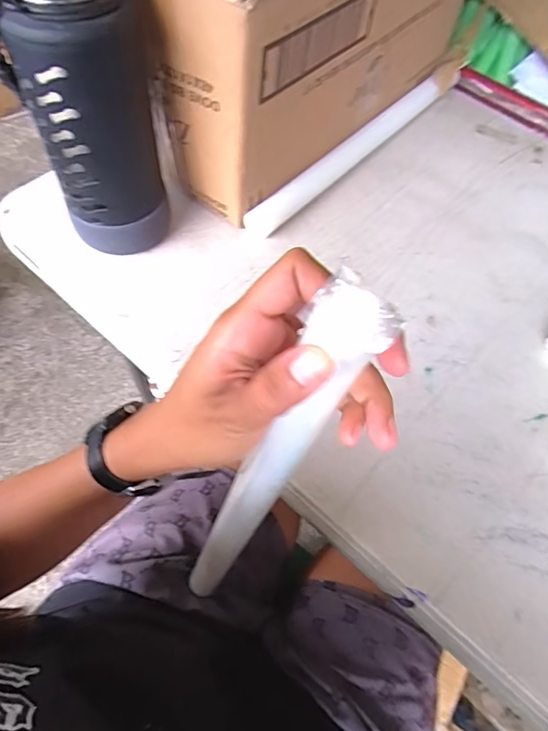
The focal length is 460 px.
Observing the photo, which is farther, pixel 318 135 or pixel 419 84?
pixel 419 84

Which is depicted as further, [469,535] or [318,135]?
[318,135]

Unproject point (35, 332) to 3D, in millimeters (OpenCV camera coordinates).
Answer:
(-647, -89, 1243)

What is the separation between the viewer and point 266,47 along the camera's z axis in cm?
35.3

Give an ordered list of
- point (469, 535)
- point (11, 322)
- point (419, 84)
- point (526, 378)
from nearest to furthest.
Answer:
point (469, 535), point (526, 378), point (419, 84), point (11, 322)

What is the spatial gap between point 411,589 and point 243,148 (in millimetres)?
390

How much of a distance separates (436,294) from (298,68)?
0.25 metres

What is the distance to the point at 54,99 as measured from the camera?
31.9 cm

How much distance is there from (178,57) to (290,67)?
0.309ft

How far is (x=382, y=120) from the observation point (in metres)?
0.59

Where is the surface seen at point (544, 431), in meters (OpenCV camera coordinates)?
(0.244, 0.059, 0.412)

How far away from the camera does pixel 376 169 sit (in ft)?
1.86

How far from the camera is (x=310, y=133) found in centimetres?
48.3

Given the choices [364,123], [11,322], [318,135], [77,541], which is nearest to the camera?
[77,541]

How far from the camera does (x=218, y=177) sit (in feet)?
1.47

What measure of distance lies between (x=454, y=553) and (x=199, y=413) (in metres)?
0.26

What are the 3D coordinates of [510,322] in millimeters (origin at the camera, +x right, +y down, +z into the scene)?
(243, -44, 471)

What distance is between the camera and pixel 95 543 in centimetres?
51.3

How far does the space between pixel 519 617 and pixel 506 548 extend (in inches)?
1.85

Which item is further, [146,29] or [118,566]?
[118,566]

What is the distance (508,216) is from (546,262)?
75mm

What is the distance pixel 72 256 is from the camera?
49.9 cm

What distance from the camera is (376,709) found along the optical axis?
1.391ft
